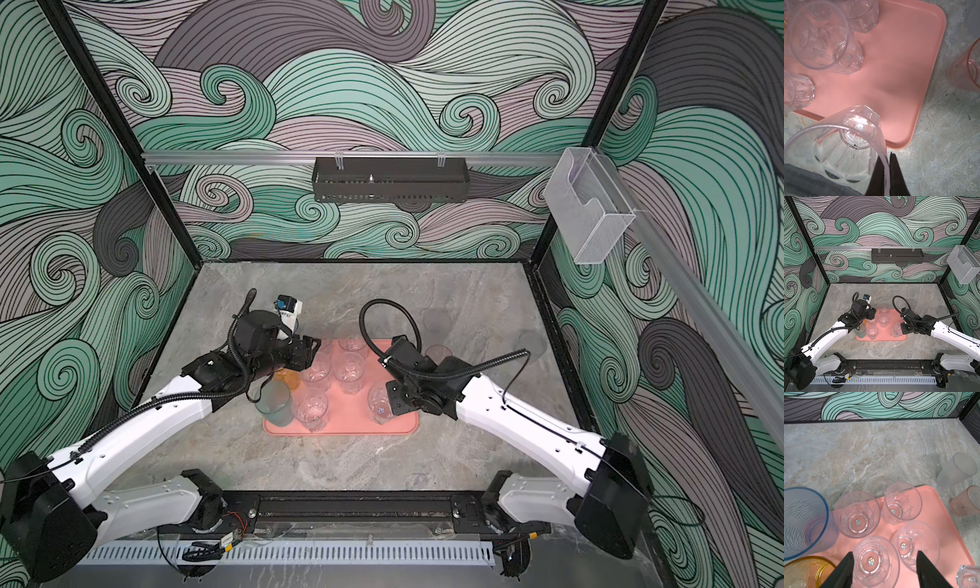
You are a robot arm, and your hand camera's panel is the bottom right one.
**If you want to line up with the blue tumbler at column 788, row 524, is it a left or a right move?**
Left, no doubt.

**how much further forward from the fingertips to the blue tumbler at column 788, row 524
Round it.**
8 cm in the pointing direction.

